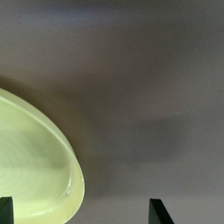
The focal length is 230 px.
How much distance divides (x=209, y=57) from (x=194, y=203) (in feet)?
0.50

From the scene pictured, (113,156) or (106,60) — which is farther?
(113,156)

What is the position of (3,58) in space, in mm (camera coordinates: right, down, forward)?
(-67, -33, 139)

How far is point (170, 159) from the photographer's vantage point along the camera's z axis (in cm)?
19.2

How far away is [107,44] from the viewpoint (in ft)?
0.45

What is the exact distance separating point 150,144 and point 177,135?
2.1 cm

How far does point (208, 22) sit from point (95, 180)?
0.15 metres

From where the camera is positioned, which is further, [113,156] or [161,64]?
[113,156]

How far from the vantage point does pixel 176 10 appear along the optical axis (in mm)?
126

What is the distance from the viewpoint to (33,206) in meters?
0.22

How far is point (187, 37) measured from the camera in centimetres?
13.4

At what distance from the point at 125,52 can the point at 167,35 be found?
0.03 meters

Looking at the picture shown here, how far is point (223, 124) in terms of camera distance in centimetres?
17.1

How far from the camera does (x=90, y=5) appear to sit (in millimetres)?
123

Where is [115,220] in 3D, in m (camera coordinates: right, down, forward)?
(0.004, 0.118, 0.247)

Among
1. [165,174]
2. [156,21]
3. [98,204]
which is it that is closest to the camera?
[156,21]

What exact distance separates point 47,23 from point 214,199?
213mm

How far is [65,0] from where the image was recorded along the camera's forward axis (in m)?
0.12

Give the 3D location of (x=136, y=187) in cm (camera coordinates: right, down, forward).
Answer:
(2.3, 7.0, 21.4)

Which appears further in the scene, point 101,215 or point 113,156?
point 101,215

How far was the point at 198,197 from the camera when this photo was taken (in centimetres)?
22.3

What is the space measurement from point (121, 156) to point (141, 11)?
111 millimetres

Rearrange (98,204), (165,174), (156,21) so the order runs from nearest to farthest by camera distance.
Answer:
(156,21)
(165,174)
(98,204)
